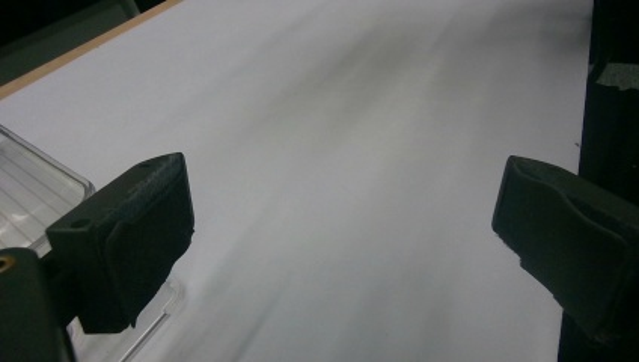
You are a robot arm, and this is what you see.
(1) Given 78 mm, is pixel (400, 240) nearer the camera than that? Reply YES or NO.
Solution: NO
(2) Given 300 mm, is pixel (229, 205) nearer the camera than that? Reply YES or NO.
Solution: YES
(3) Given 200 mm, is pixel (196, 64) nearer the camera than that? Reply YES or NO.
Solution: NO
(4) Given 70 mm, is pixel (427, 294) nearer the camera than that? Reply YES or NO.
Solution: NO
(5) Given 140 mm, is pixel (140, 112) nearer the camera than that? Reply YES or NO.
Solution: NO
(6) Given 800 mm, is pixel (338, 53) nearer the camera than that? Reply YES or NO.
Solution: YES
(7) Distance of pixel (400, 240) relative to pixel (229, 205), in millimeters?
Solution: about 103 mm
